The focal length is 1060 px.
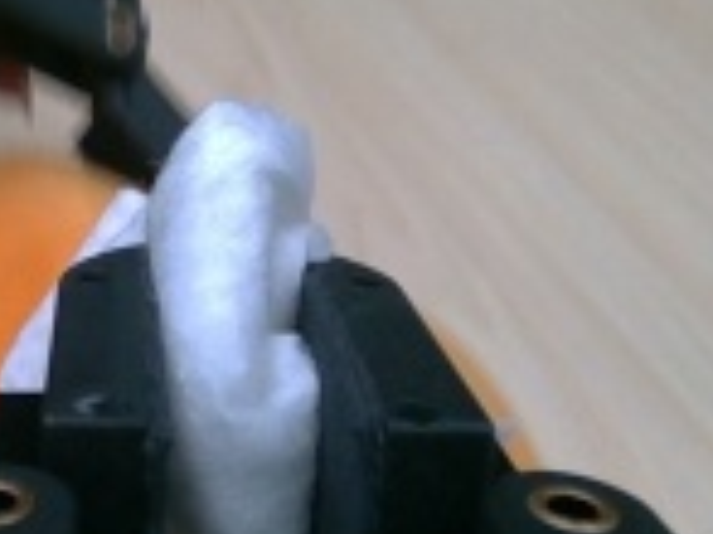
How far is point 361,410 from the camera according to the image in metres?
0.078

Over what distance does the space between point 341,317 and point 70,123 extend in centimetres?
24.9

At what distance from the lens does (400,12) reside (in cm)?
38.7

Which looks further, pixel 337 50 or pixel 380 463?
pixel 337 50

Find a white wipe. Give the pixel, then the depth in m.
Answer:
(240,381), 0.085 m

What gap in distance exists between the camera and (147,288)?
89mm

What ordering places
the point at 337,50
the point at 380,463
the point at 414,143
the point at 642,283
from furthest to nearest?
1. the point at 337,50
2. the point at 414,143
3. the point at 642,283
4. the point at 380,463

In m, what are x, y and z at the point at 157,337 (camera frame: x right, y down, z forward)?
(-0.016, 0.006, 0.085)

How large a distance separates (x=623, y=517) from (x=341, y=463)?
0.020 meters

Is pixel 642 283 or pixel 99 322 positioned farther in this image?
pixel 642 283

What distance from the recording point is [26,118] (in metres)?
0.314

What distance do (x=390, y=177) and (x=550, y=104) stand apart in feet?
0.231

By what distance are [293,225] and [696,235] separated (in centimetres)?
25.7

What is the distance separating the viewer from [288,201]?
97mm

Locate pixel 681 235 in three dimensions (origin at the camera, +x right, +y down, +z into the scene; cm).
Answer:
(9.1, -0.9, 33.4)

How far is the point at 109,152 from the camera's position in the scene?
168 mm

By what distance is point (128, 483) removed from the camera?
0.069m

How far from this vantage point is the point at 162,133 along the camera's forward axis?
0.164 metres
